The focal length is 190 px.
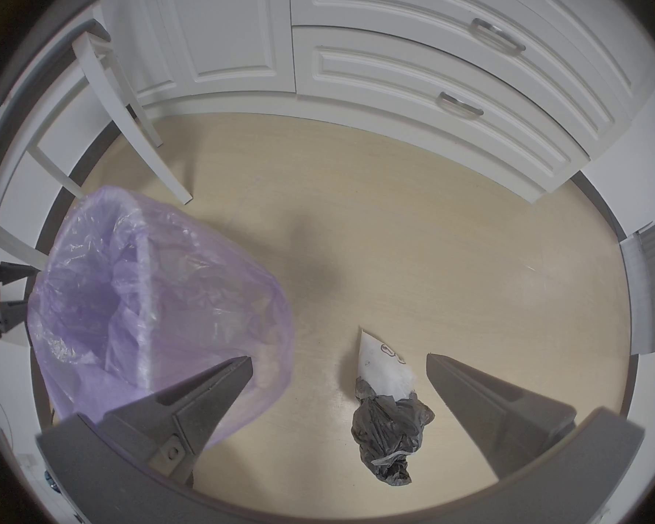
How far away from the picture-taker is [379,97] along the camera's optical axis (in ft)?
1.168

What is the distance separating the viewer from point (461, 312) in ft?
1.018

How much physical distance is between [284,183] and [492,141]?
20.69 inches

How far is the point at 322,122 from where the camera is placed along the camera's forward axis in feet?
1.573

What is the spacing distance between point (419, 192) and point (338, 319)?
33.6 centimetres

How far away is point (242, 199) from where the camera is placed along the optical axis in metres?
0.385

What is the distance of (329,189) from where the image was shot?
1.295 ft

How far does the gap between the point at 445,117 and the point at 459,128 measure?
47mm

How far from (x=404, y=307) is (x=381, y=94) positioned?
0.475 metres

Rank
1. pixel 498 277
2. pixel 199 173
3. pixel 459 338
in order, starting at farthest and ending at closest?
pixel 199 173, pixel 498 277, pixel 459 338

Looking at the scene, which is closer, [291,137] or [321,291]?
[321,291]

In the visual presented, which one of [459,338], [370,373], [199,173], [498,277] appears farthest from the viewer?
[199,173]

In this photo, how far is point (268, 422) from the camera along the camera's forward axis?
0.248 m

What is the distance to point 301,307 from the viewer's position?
314mm

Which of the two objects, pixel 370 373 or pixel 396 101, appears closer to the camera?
pixel 370 373

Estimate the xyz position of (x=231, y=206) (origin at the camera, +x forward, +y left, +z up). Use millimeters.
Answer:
(379, 207, 121)

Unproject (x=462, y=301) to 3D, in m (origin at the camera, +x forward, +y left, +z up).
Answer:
(0.317, -0.264, -0.078)

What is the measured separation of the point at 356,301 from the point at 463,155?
496mm

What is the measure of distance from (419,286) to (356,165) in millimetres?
308

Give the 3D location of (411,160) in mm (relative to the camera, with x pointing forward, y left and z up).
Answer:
(434, -216, 264)

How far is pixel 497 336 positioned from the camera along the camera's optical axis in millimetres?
293

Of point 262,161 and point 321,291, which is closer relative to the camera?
point 321,291

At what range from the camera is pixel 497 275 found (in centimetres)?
33.6
